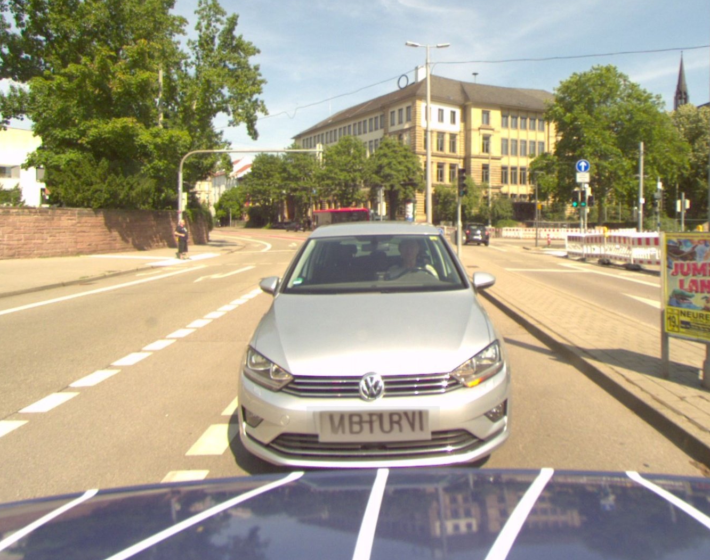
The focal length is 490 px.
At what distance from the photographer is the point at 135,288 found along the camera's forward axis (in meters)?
14.0

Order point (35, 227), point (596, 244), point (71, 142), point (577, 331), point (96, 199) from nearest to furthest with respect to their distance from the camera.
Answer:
1. point (577, 331)
2. point (596, 244)
3. point (35, 227)
4. point (96, 199)
5. point (71, 142)

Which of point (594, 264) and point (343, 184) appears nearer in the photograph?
point (594, 264)

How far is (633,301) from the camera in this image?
9692mm

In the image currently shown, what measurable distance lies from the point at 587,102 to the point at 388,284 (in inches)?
2461

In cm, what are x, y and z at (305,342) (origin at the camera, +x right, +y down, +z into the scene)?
(-30, 39, 324)

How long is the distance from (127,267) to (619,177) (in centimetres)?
5233

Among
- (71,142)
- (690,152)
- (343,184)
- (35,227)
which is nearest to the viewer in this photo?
(35,227)

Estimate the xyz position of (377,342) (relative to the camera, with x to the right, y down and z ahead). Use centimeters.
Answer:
(16, 38, 313)

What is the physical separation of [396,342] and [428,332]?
0.76 ft

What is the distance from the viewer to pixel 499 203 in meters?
58.6

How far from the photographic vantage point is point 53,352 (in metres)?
7.15

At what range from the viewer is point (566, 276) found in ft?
46.9

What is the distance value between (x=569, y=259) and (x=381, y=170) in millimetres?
41646

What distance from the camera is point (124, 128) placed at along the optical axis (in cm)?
2312

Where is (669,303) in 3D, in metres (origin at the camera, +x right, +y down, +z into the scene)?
(2.61, 0.19, 3.87)

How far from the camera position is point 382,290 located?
4817 millimetres

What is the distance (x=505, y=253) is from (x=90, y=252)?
2107cm

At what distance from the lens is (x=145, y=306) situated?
1065 centimetres

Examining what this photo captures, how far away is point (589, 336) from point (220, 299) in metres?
7.91

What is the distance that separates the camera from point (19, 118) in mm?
28867

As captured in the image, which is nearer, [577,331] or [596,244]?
[577,331]

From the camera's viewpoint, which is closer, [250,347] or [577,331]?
[250,347]
